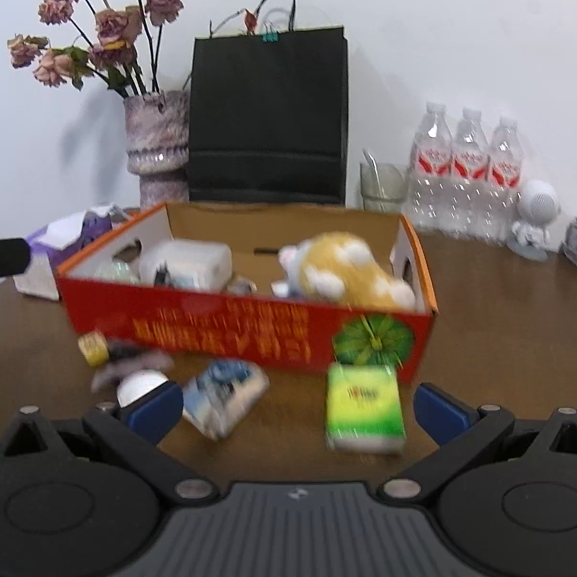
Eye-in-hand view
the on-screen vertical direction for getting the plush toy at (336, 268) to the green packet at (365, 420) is down
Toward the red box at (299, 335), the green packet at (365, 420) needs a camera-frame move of 42 mm to the left, 52 mm up and 43 mm forward.
